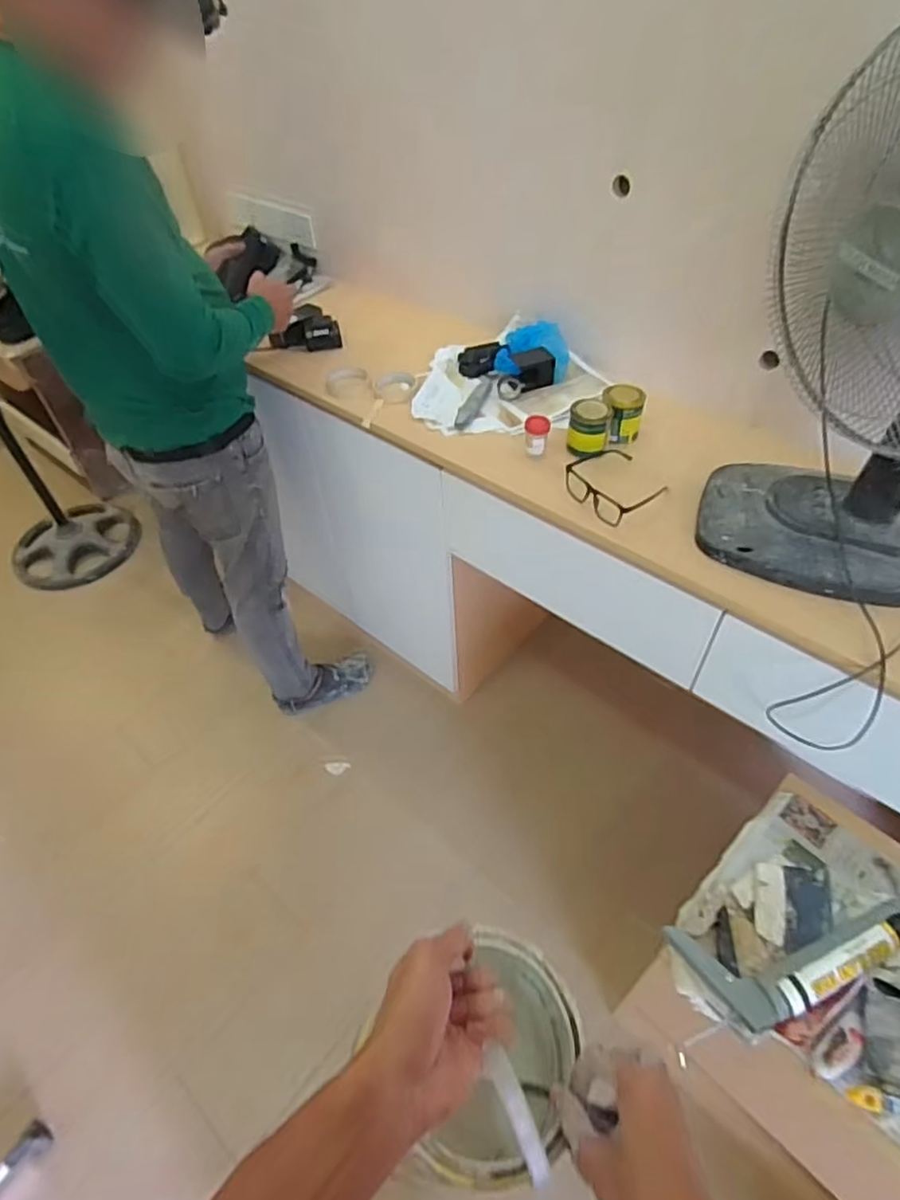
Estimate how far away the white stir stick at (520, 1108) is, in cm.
41.7
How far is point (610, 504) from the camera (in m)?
1.00
